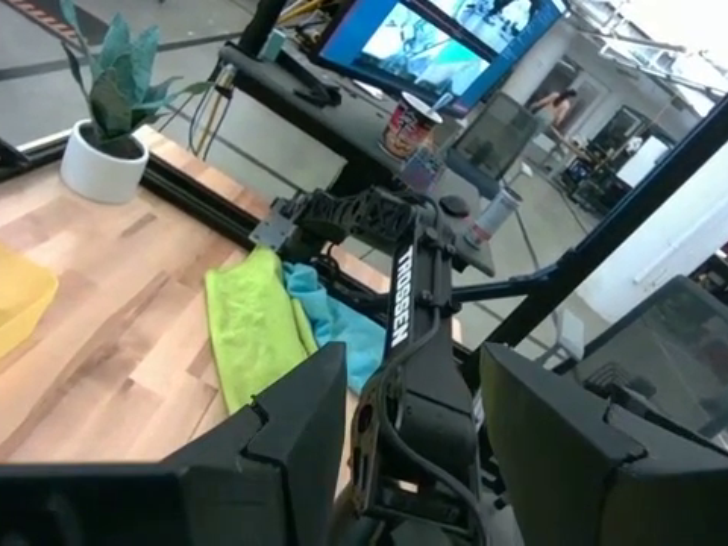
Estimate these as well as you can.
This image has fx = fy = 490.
[request] Please determine whether the point at column 161, row 419 is closer to the camera than the point at column 636, row 434.
Options: No | Yes
[reply] No
[request] Please determine whether the point at column 607, row 278 is closer to the camera than the point at column 65, row 313.
Options: No | Yes
[reply] No
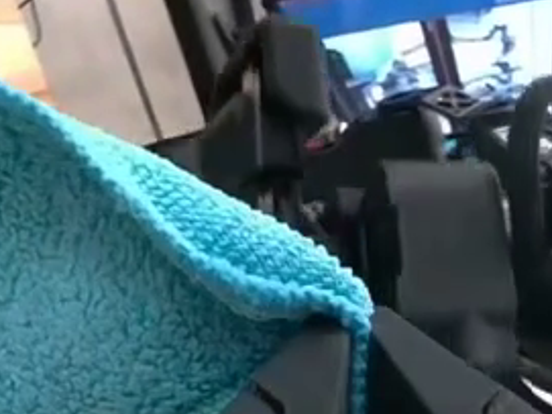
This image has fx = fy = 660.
[request] Please determine whether the point at column 111, row 121 is closer to the camera than the point at column 151, row 378.
Options: No | Yes
[reply] No
[request] Please determine whether the point at column 218, row 266 is closer to the camera than the point at column 322, row 378.
Options: Yes | No
[reply] No
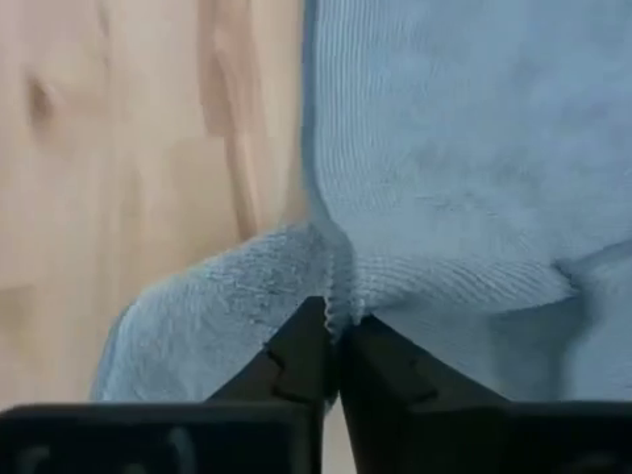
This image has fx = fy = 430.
[request] Please determine whether the point at column 194, row 127 is closer to the camera than the point at column 250, row 453.
Options: No | Yes
[reply] No
[request] Please determine whether the point at column 601, row 357 is closer to the camera than the point at column 373, row 344.
Options: Yes | No
[reply] No
